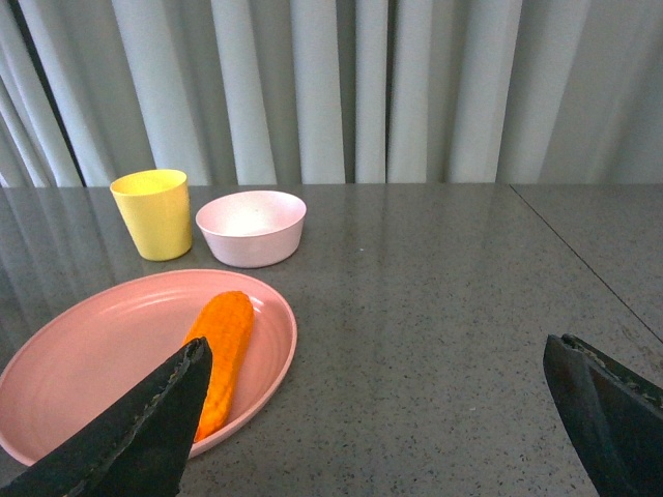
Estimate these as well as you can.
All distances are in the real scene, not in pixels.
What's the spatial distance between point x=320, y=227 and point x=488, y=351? 265 millimetres
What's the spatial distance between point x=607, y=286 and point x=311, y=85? 436 millimetres
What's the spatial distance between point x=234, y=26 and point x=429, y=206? 351 millimetres
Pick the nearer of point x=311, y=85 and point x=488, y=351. Point x=488, y=351
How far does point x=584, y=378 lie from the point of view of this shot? 85 millimetres
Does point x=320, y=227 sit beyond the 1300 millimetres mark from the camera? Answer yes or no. No
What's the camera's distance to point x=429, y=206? 576 millimetres
